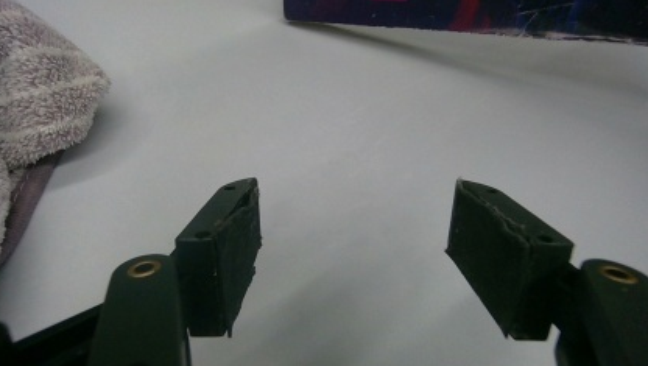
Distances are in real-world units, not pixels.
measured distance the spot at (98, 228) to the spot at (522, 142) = 0.210 meters.
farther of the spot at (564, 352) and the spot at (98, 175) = The spot at (98, 175).
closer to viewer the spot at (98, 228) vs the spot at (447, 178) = The spot at (98, 228).
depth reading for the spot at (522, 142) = 0.186 meters.
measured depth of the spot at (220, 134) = 0.170 meters.
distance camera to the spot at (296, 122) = 0.180 meters.
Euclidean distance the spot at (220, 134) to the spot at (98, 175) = 0.056 meters.
